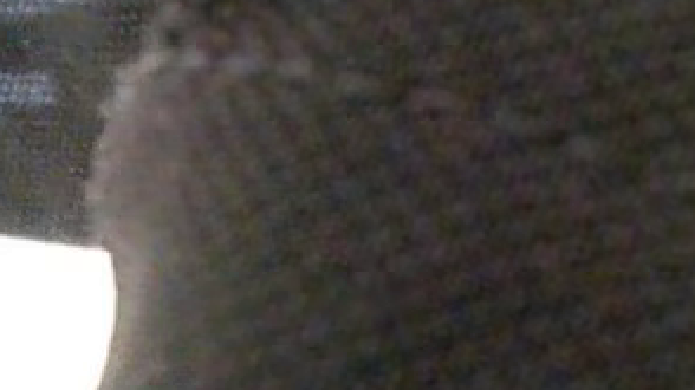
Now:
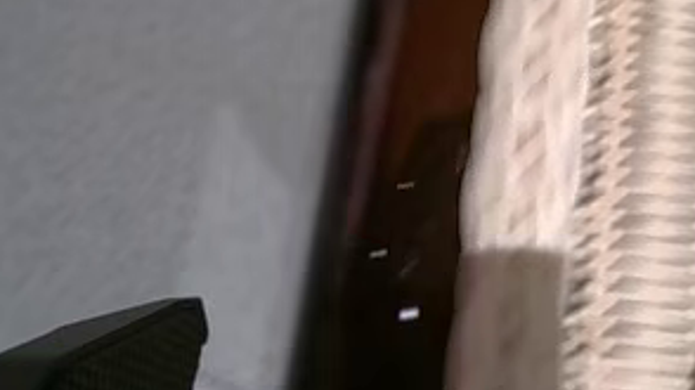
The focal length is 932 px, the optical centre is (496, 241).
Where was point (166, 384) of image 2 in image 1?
on the gripper
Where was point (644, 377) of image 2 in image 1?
out of view
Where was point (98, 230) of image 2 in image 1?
out of view
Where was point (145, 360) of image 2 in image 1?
on the gripper
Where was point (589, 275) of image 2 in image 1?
out of view
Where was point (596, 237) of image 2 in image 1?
out of view
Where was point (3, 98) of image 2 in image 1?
out of view
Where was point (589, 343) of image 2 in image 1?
out of view
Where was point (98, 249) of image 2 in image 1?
out of view
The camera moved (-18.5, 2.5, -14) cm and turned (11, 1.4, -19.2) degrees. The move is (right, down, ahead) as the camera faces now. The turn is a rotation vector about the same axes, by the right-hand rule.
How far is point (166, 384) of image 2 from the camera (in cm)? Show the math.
In image 1: it moves with the camera, so can't triangulate
Depth by eye ≈ 9.8 cm
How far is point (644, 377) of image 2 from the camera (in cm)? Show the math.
In image 1: out of view, so can't triangulate
Depth by eye ≈ 20.5 cm
